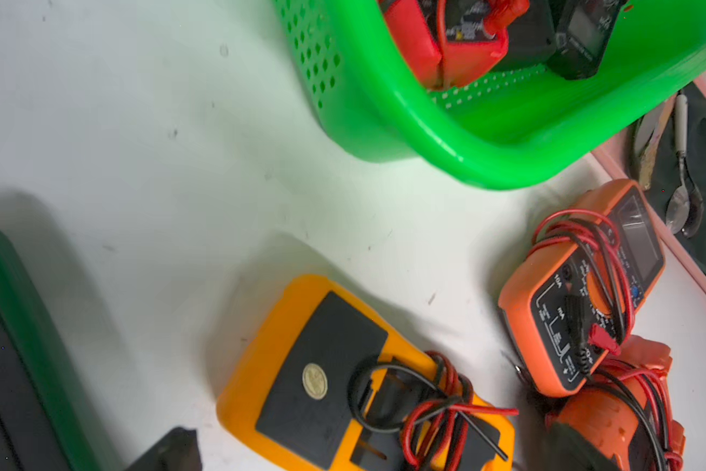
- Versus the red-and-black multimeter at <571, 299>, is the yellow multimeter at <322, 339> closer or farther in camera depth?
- closer
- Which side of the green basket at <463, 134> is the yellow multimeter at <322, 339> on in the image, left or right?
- left
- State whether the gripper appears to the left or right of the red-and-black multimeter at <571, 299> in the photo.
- left
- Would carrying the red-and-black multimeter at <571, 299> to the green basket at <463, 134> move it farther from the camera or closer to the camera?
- closer
